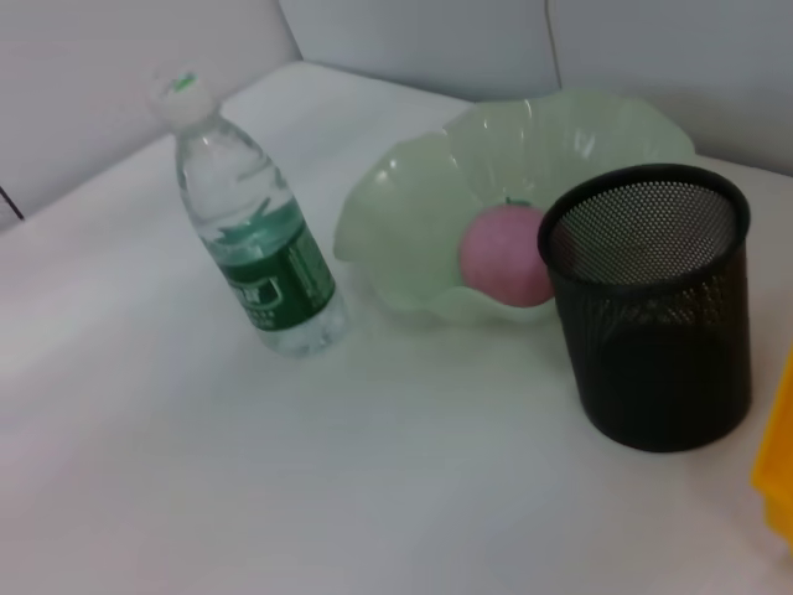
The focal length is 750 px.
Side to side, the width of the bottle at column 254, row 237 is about 0.06m.
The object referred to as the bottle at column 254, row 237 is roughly 0.18m long.
